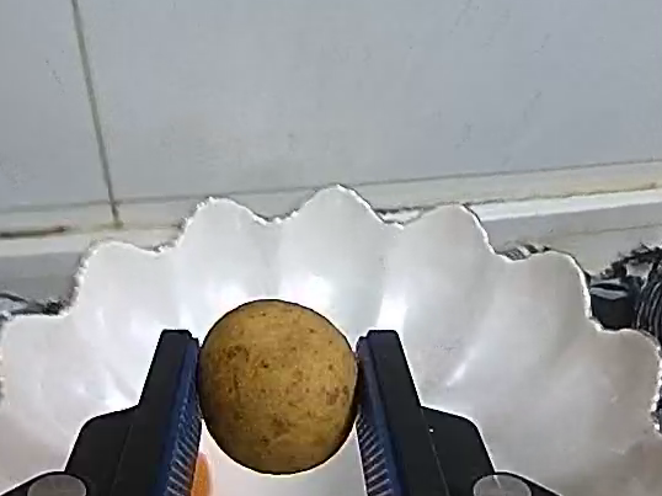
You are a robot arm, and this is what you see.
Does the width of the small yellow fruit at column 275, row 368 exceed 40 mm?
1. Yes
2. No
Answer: 2
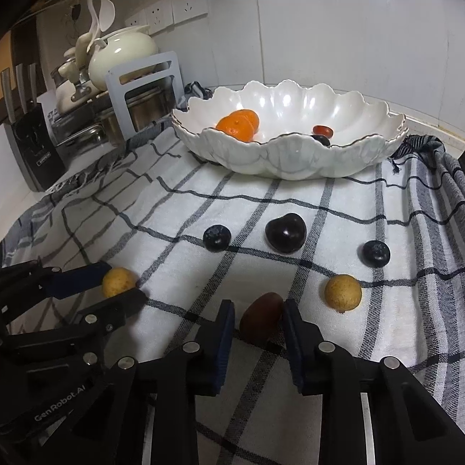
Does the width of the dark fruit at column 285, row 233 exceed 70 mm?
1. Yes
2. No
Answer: 2
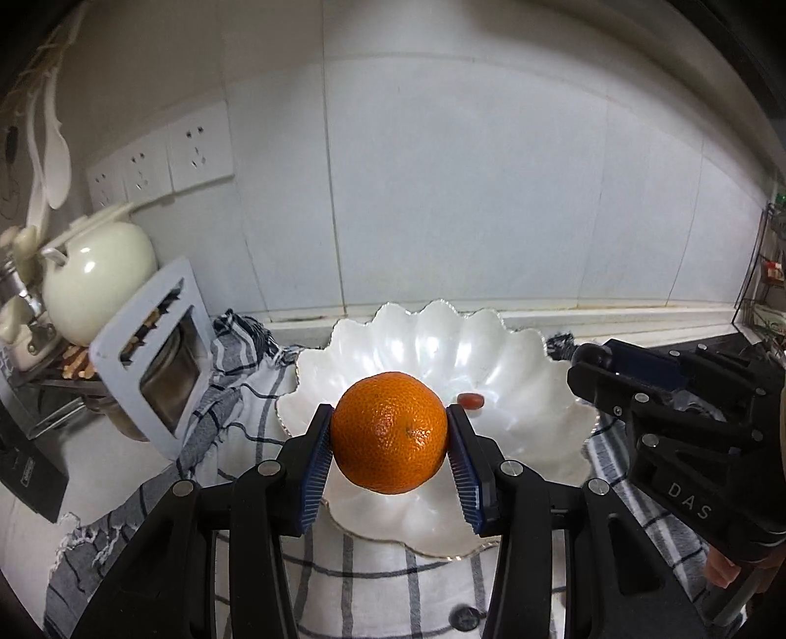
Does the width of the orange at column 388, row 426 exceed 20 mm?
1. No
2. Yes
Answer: 2
